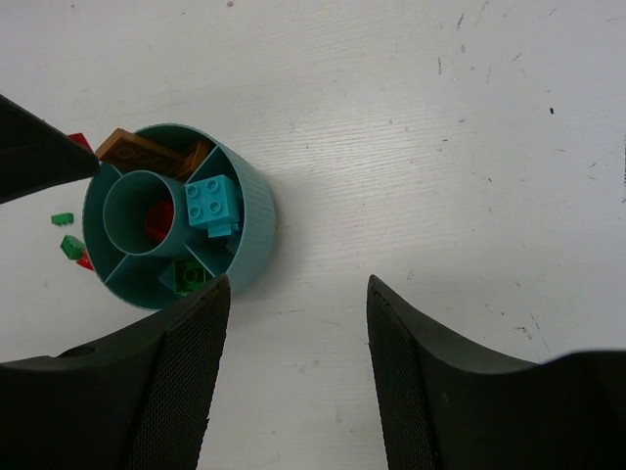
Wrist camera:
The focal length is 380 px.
Should I advise someone starting from the green lego at (72, 247) to search to the left in the image for the blue brick at (211, 196)?

No

Which side, left or right, should the arm veer to deliberately nudge the green lego at (72, 247)?

Left

Suppose a cable pulls the green lego at (72, 247) and the blue brick at (211, 196) toward the lens at the same speed. Does the green lego at (72, 247) arrive first?

No

If a marble started at the blue brick at (211, 196) and rolled straight toward the left edge of the photo, would it cross the photo's centre line?

No

